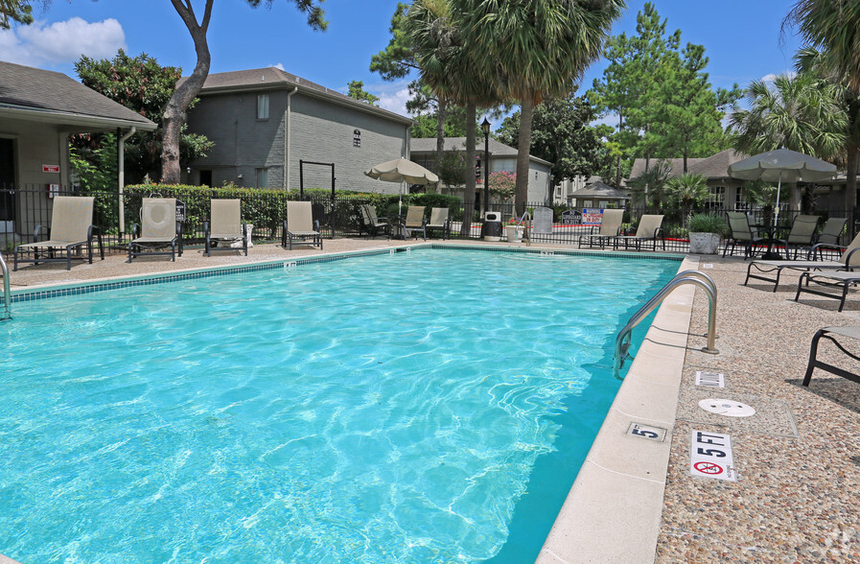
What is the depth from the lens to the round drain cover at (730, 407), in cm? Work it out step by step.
Edges: (698, 404), (755, 411)
Real size across the view ≈ 32.3 cm
Apparent size = √((755 - 698)² + (411 - 404)²) = 57 px
Focal length ≈ 550 px
Distance from the camera = focal length × real size / apparent size = 550 × 32.3 / 57 = 311.7 cm
